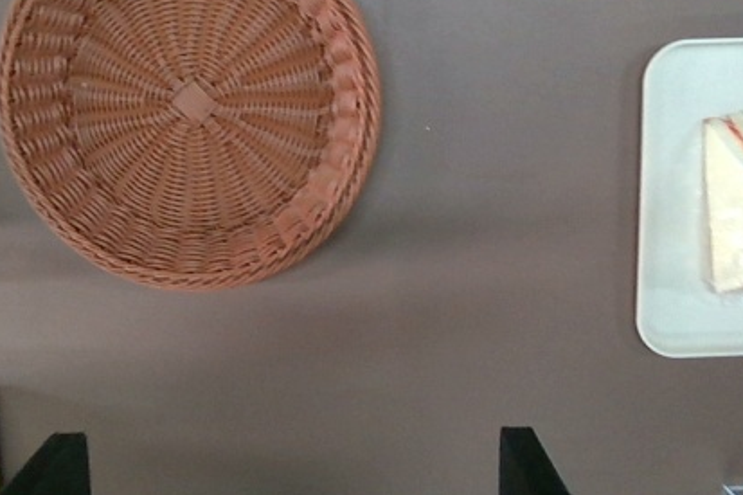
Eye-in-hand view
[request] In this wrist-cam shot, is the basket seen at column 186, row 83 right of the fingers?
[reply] no
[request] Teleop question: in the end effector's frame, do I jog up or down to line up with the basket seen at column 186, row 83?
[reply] up
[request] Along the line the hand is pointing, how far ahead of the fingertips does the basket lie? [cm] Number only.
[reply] 41.8
